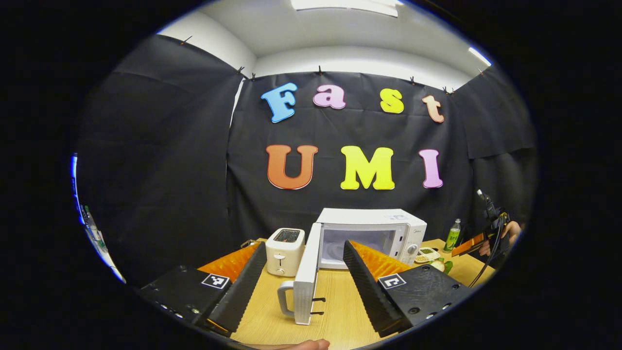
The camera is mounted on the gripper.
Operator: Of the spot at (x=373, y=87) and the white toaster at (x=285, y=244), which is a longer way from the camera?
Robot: the spot at (x=373, y=87)
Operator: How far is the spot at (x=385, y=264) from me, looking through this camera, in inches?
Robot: 3.5 inches
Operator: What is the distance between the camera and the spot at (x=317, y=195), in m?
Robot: 0.873 meters
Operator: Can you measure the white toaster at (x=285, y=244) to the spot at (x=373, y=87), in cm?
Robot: 119.9 centimeters
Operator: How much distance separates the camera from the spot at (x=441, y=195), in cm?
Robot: 74.7 centimeters
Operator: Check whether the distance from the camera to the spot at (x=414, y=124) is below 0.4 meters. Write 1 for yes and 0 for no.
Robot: 0
